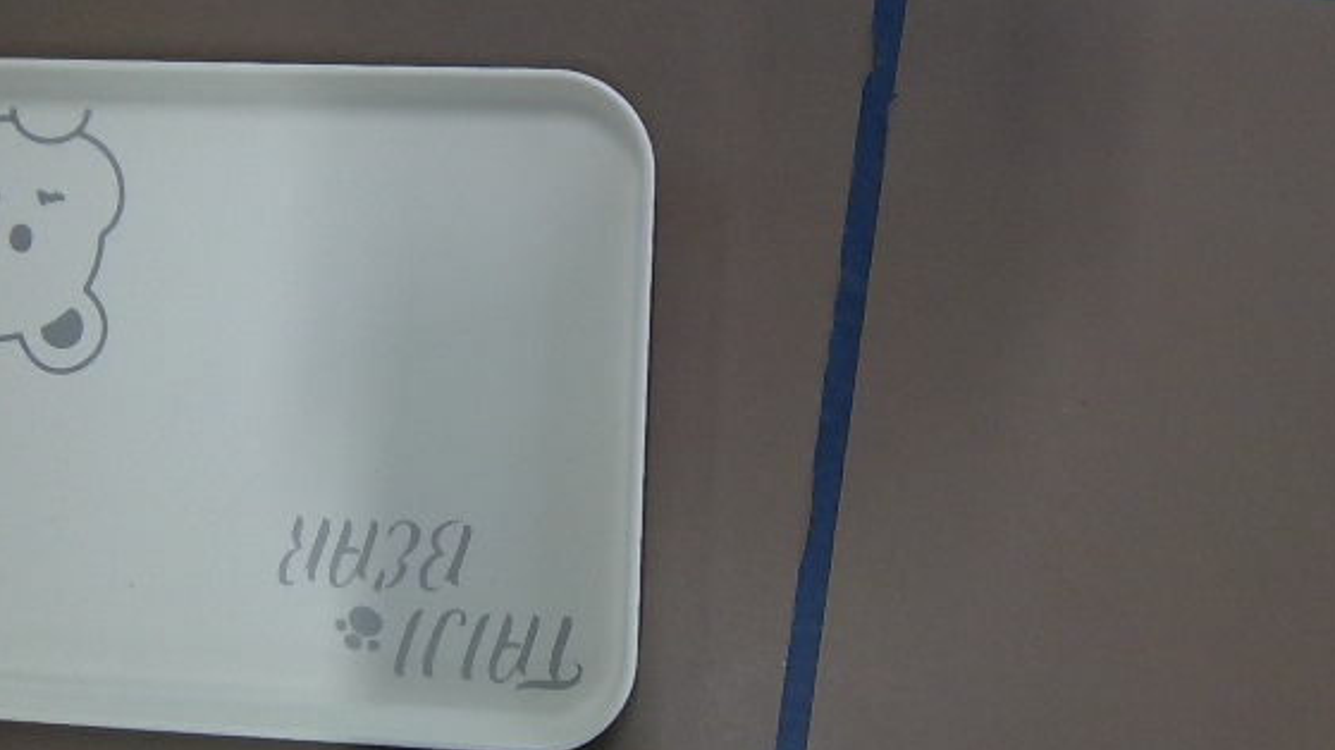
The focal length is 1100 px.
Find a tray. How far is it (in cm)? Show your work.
Location: (294, 330)
Opposite edges: (281, 735), (296, 67)
Span in pixels = √((296 - 281)² + (735 - 67)²) = 668 px
Real span ≈ 22.3 cm
Depth = focal length × real span / span in pixels = 1100 × 22.3 / 668 = 36.7 cm
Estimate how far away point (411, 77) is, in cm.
36.3
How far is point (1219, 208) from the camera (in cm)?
35.5
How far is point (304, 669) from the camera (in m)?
0.373
